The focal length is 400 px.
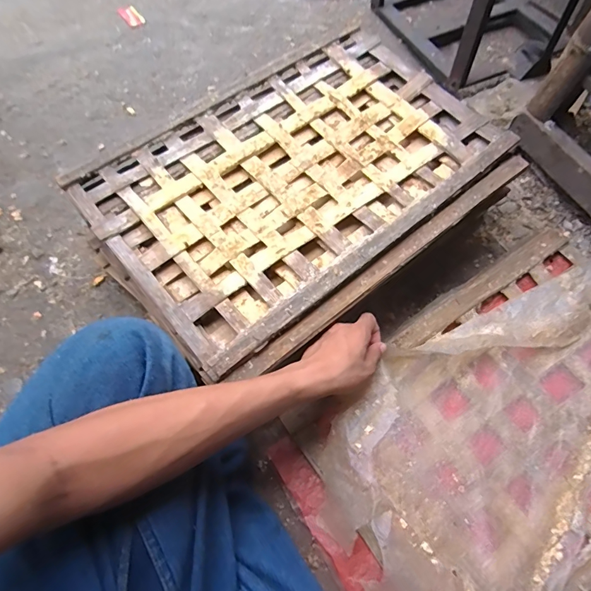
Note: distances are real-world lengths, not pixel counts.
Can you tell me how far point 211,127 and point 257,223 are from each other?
17.9 cm

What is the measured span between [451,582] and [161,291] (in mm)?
427

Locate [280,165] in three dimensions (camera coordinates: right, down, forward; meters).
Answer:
(-0.021, -0.185, 0.567)

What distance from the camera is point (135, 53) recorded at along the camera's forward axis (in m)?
0.887

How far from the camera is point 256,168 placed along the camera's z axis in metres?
0.555

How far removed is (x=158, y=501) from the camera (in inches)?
14.15

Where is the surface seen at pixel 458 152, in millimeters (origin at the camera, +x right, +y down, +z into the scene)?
(237, -209, 579)

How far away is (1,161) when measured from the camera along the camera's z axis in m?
0.734

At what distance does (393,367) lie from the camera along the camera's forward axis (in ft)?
1.692

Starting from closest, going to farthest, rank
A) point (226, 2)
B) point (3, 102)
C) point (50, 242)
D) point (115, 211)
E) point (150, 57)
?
point (115, 211), point (50, 242), point (3, 102), point (150, 57), point (226, 2)

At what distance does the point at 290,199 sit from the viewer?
530 millimetres

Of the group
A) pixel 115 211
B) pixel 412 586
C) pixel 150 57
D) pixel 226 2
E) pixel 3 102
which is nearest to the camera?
pixel 412 586

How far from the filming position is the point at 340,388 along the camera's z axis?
0.415m

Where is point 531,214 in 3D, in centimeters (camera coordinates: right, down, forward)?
(42.2, -14.5, 70.9)

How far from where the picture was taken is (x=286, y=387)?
0.381 meters

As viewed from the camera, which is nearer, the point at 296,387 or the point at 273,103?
the point at 296,387

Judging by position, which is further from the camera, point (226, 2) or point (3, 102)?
point (226, 2)

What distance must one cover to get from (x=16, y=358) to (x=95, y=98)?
0.561 meters

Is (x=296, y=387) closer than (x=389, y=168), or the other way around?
(x=296, y=387)

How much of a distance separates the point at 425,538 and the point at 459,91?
83.3 centimetres

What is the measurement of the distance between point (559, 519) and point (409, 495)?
19.2 cm

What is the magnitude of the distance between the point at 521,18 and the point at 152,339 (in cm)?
106.1

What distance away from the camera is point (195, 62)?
2.885ft
